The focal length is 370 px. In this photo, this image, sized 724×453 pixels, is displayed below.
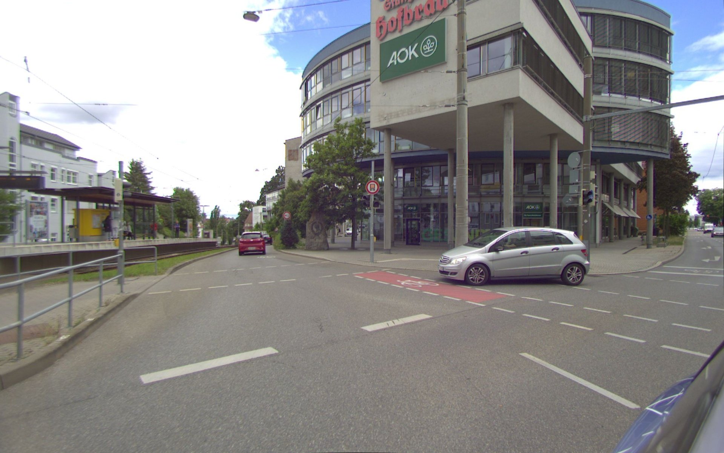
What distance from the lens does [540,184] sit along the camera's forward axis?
29785 mm

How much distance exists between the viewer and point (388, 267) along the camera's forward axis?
14.3m

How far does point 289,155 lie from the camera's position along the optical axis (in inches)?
2578

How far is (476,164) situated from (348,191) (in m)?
16.6

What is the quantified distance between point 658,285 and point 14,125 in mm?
47442

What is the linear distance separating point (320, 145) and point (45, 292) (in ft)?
64.6

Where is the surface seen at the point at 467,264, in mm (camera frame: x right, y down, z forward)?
(3033, 1113, 10258)

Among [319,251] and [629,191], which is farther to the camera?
[629,191]

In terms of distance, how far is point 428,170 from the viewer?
36529 millimetres

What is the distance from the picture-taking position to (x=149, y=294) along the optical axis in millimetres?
8581

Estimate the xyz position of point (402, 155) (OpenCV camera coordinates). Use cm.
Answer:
(369, -516, 3029)

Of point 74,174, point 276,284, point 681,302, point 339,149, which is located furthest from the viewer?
point 74,174

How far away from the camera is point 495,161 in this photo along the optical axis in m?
30.0

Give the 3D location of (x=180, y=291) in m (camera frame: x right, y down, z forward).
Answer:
(-4.23, 1.60, 8.96)

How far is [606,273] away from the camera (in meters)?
12.6

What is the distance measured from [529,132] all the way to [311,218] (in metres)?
14.9

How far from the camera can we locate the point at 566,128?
71.0ft

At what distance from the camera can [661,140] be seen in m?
28.8

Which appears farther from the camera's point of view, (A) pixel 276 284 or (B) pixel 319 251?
(B) pixel 319 251

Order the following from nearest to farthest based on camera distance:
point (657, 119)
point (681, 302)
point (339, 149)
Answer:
point (681, 302), point (339, 149), point (657, 119)

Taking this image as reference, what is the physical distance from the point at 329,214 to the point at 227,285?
17.6 m

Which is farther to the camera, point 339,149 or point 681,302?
point 339,149

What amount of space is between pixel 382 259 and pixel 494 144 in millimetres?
14378
